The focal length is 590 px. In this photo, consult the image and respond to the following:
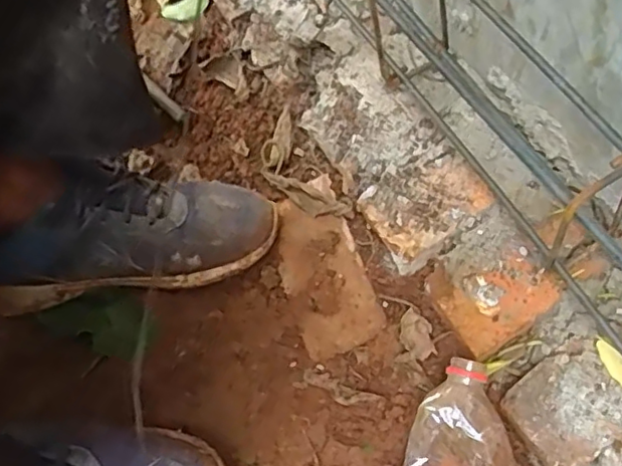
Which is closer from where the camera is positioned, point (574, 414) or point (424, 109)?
point (574, 414)

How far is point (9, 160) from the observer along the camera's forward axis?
0.479 meters

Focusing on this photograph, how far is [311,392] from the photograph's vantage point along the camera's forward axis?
20.19 inches

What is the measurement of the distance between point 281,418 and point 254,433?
0.080ft

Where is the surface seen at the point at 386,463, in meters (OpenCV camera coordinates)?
(0.061, 0.186, 0.464)

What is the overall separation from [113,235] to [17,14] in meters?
0.185

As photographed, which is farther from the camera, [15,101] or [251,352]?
[251,352]

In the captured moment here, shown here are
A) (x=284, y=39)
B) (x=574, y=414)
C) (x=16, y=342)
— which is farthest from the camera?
(x=284, y=39)

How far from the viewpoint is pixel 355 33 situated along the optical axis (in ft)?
2.016

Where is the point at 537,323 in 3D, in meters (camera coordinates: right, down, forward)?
(0.178, 0.071, 0.440)

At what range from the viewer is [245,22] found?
0.668 m

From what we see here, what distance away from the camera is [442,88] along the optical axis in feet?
1.835

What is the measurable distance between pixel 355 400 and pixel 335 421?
0.079 feet

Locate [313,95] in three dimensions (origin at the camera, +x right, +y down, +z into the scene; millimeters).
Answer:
(6, -135, 612)

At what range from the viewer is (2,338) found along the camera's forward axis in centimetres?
55.7

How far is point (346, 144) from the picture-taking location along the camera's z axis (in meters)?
0.549

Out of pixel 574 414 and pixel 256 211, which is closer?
pixel 574 414

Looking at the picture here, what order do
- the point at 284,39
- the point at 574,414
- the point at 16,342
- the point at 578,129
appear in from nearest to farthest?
the point at 574,414, the point at 578,129, the point at 16,342, the point at 284,39

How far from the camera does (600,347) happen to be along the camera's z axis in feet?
1.323

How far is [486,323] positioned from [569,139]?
0.167 m

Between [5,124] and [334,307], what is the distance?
271 millimetres

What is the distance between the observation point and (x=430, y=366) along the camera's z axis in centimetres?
47.9
